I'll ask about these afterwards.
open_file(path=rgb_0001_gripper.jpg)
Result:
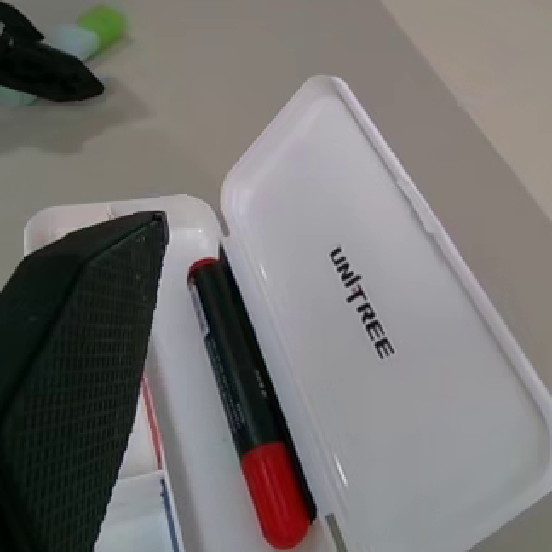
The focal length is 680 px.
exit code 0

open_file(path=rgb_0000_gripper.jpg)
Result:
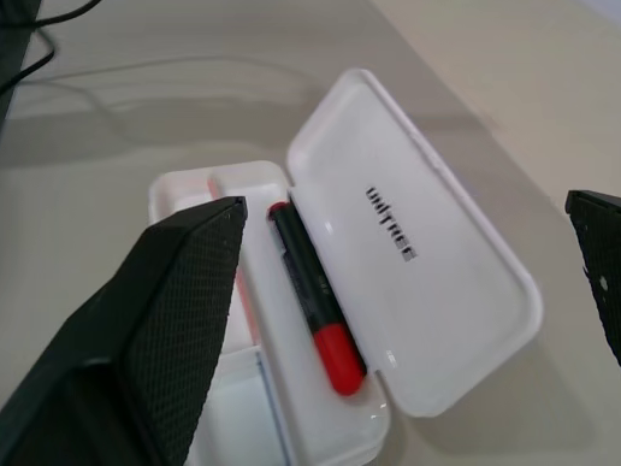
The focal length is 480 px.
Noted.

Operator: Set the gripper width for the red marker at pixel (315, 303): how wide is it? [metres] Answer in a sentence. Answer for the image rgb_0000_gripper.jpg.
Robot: The span of the red marker at pixel (315, 303) from edge to edge is 0.018 m.
